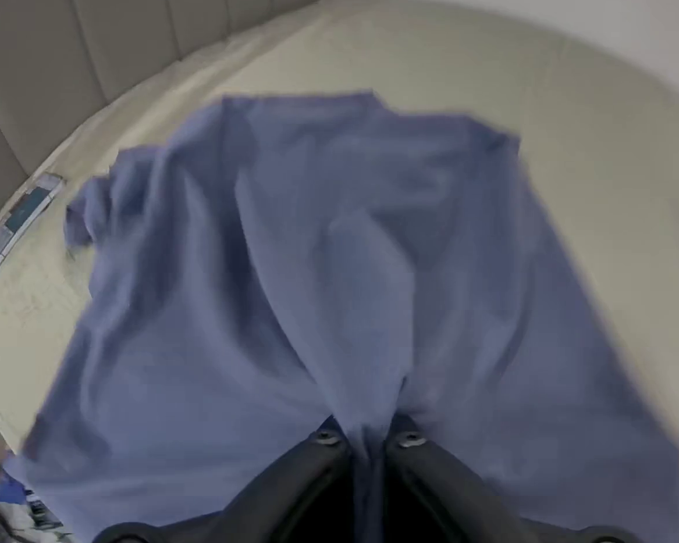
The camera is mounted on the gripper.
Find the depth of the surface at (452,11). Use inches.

Approx. 27.0 in.

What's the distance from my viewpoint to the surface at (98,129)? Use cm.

Approx. 33.0 cm.

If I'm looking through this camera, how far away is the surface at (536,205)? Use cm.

Approx. 21.9 cm.

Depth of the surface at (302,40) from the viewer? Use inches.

Approx. 18.2 in.

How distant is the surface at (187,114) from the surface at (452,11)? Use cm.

Approx. 80.6 cm.

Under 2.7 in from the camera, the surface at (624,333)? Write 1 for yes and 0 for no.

0

